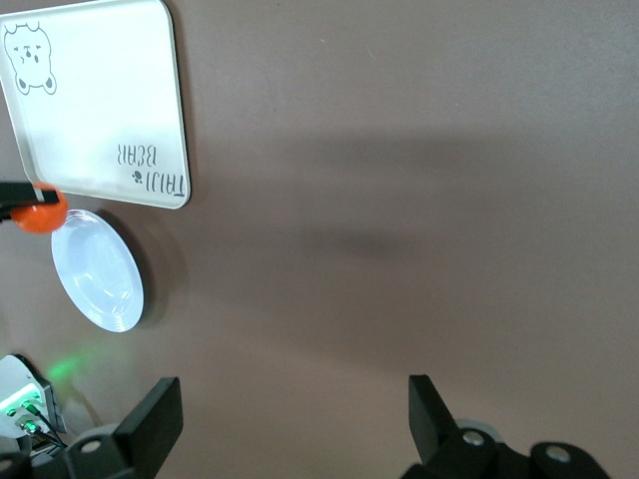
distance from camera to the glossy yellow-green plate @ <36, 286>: not in this picture
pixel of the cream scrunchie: not in view
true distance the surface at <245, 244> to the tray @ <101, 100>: 0.30 metres
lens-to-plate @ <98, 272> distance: 0.67 metres
